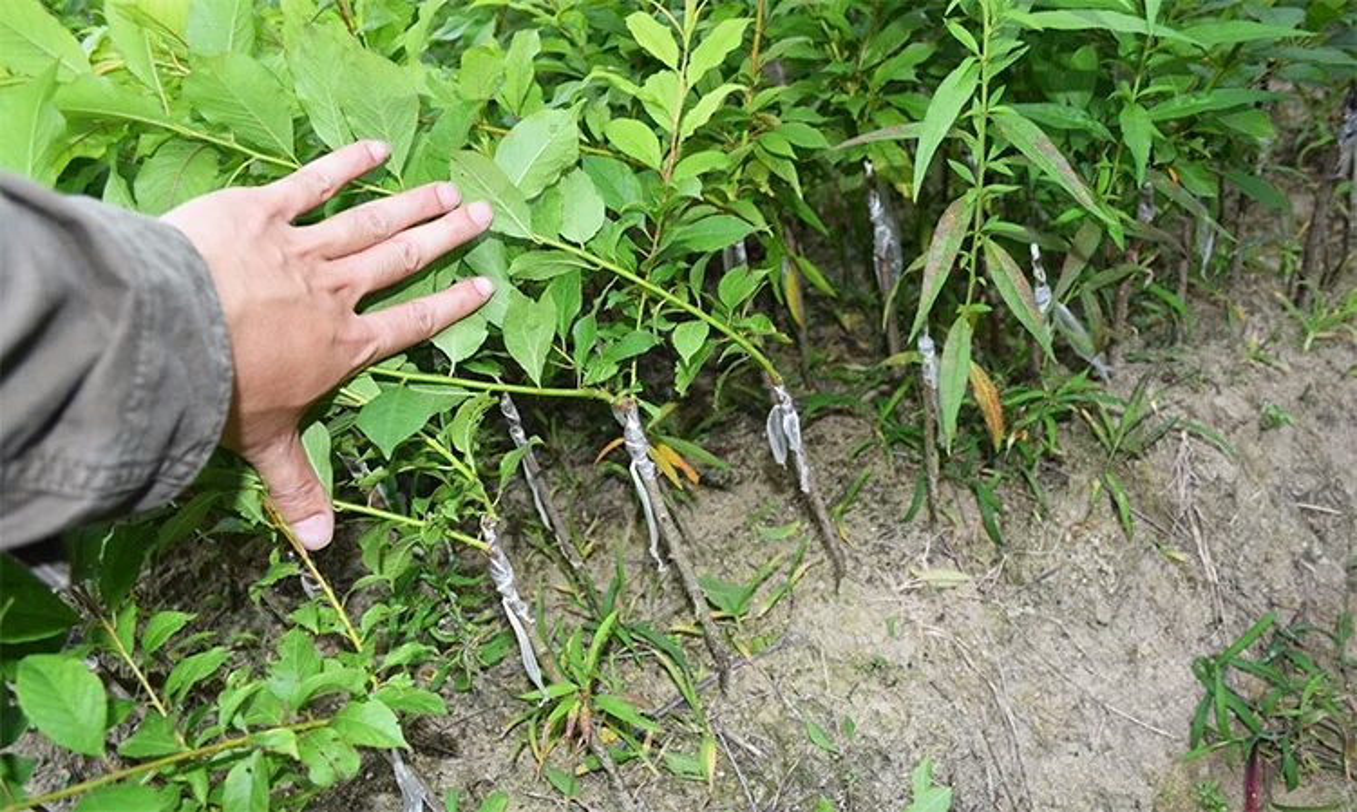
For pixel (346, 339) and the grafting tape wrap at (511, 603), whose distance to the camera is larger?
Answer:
the grafting tape wrap at (511, 603)
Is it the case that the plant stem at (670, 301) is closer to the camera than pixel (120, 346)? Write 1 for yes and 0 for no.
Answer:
0
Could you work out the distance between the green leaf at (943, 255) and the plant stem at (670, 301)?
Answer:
17.0 cm
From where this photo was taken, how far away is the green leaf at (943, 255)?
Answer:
93.2 cm
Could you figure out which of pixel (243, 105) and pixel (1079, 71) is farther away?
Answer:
pixel (1079, 71)
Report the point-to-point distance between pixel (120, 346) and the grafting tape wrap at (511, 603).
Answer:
33.7 cm
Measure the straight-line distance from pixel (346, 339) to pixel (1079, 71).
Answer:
51.1 cm
